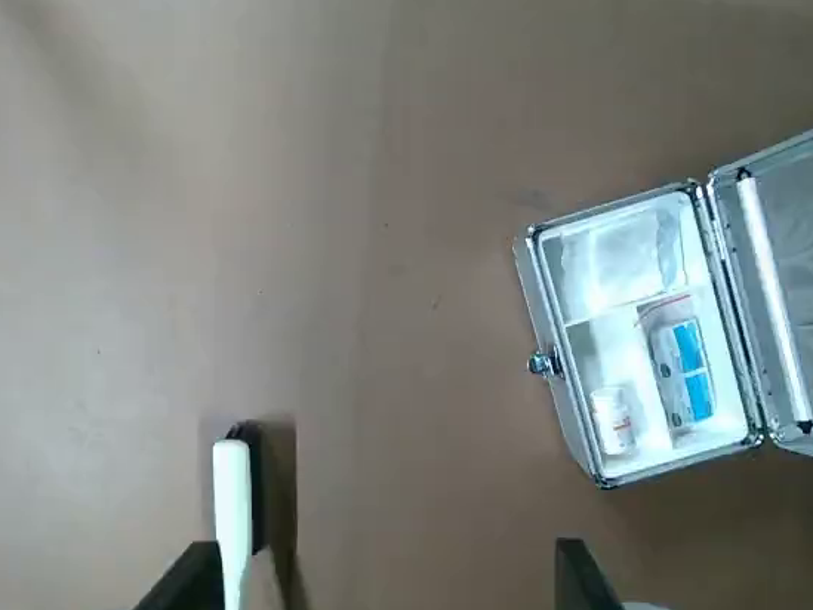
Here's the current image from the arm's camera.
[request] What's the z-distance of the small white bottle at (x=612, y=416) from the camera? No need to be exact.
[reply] 52 centimeters
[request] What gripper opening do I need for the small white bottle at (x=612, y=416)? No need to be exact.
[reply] 3 centimeters
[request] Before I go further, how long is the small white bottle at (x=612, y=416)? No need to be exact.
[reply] 6 centimeters
